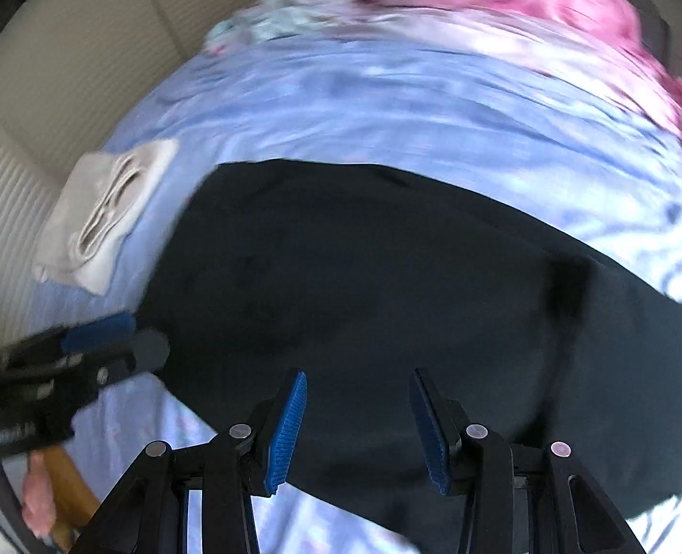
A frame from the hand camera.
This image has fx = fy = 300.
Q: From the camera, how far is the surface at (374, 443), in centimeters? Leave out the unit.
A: 16.9
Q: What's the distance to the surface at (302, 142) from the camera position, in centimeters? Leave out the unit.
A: 31.4
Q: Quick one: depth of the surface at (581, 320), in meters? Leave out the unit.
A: 0.180
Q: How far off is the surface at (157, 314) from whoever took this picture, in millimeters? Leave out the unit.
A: 225
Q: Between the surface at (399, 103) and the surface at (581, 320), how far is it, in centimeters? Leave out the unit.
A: 30.5
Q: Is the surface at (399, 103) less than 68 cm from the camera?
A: yep
